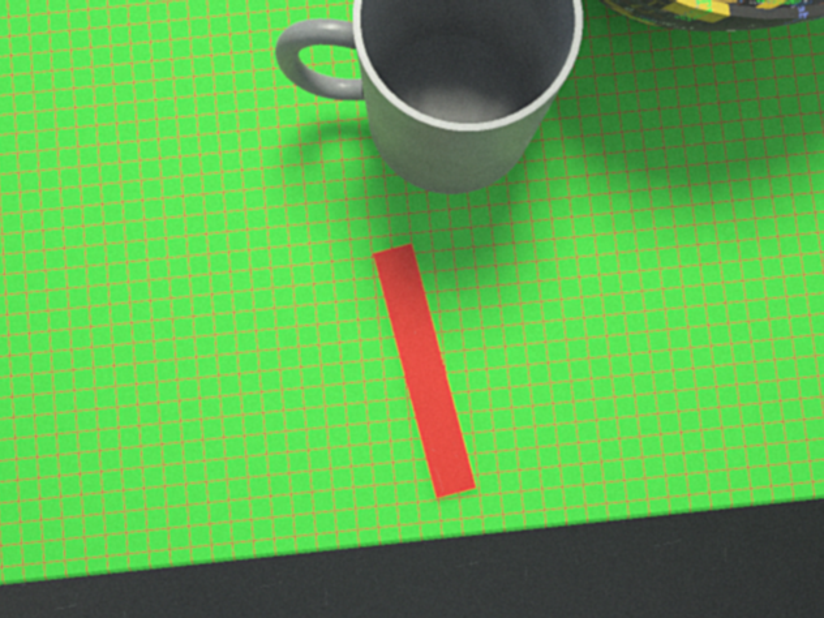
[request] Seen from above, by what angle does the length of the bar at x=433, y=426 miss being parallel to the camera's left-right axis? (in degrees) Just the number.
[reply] 75
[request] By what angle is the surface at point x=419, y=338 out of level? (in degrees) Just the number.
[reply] 0
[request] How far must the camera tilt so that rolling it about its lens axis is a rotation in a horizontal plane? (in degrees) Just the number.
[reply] 5
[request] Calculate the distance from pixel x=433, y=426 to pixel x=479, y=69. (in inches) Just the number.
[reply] 7
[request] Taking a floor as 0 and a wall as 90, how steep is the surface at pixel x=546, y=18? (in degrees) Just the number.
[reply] 90
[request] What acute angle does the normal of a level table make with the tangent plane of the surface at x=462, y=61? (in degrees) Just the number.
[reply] 90
